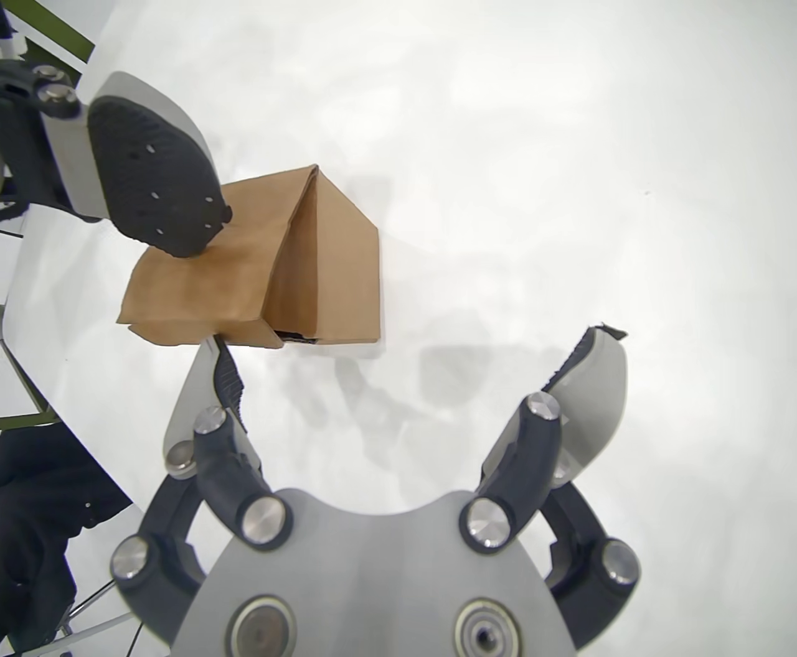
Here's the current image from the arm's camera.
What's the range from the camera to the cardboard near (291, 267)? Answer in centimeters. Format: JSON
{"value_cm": 13.2}
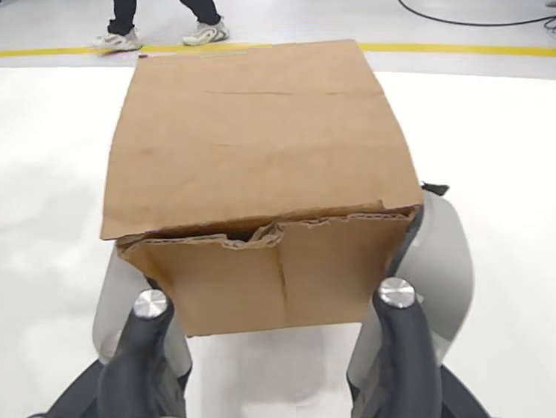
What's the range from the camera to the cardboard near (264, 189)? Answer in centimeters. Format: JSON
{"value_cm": 9.6}
